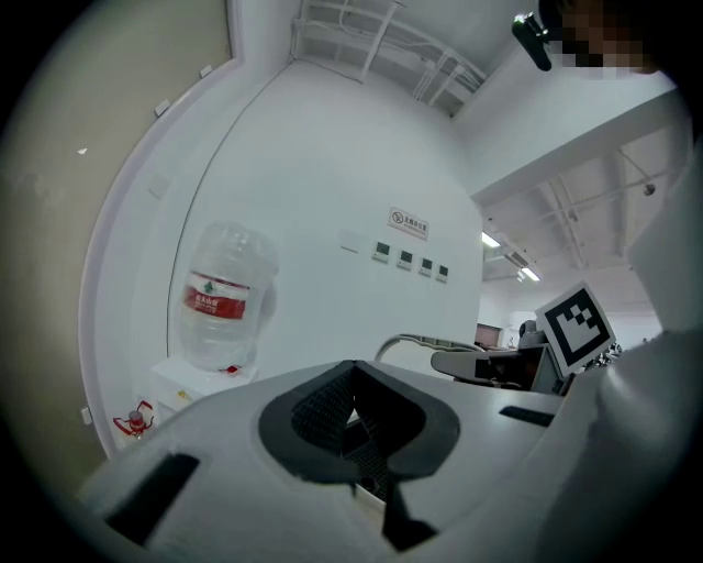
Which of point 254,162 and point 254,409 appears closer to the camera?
point 254,409

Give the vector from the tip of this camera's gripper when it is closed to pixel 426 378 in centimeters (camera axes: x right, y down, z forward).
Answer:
(3.4, 0.0, -3.1)

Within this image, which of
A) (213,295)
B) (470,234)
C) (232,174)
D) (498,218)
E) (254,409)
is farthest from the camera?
(498,218)

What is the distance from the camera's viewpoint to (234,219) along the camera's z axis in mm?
500

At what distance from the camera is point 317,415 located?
0.222ft

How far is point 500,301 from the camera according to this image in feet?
10.953

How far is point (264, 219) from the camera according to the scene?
0.530m

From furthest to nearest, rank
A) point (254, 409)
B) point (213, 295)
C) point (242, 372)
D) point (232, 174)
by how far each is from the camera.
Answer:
point (232, 174)
point (242, 372)
point (213, 295)
point (254, 409)

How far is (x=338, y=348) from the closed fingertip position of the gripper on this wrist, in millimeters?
507

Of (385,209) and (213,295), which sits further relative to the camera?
(385,209)

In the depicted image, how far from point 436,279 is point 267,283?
0.673 m

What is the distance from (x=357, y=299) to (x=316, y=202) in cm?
39.4

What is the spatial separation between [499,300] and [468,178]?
13.393 feet

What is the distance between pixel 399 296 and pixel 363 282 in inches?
6.42

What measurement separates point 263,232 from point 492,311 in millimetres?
4745

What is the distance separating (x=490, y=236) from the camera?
2027mm

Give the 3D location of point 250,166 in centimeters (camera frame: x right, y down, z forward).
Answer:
(-39.1, -45.5, 52.1)

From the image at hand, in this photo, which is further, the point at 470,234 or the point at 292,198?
the point at 470,234

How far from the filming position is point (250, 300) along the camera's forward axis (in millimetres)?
394

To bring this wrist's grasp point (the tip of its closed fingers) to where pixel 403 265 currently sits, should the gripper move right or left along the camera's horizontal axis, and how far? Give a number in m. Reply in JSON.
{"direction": "right", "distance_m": 0.213}

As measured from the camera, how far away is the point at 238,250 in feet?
1.170

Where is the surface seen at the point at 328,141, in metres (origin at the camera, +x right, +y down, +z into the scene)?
(-0.093, -0.629, 0.610)

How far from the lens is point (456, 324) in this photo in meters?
0.715

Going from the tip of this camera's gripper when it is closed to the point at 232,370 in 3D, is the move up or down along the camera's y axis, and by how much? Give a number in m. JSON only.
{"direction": "down", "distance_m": 0.178}

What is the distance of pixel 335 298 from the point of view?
585 millimetres

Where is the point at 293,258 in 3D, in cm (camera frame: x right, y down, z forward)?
(-19.4, -7.8, 55.4)

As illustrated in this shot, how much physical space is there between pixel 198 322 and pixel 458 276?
99.8cm
